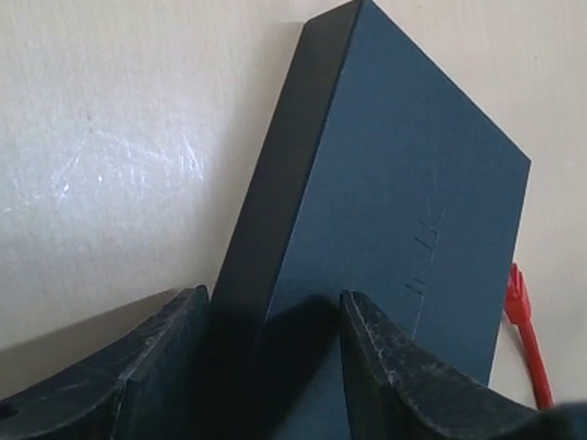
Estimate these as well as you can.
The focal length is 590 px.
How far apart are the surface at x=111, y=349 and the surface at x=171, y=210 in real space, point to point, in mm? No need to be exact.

52 millimeters

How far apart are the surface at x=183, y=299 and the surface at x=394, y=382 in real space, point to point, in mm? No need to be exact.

62 millimeters

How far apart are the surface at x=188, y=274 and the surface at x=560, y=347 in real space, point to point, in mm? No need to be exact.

209 millimeters

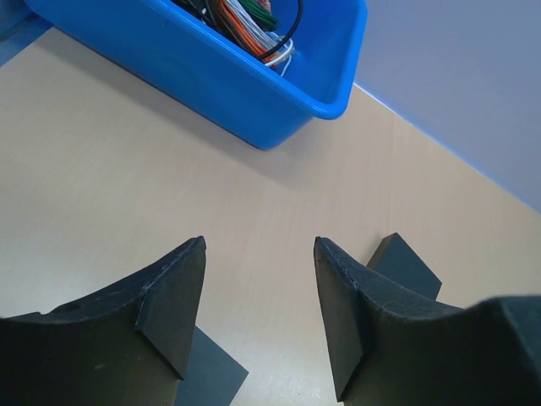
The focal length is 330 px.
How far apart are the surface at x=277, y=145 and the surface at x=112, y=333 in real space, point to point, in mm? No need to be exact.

371 millimeters

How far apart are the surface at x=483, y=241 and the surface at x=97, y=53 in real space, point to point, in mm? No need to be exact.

655 millimeters

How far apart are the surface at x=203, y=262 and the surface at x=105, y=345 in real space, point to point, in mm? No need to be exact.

88 millimeters

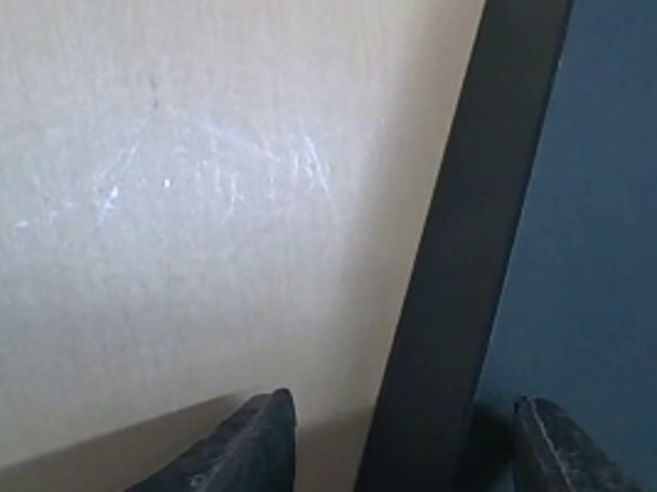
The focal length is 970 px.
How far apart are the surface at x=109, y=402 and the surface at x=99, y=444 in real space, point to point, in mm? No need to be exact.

6 millimeters

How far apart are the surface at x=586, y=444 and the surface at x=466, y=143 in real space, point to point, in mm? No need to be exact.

68 millimeters

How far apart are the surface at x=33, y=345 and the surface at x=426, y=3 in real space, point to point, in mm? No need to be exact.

90 millimeters

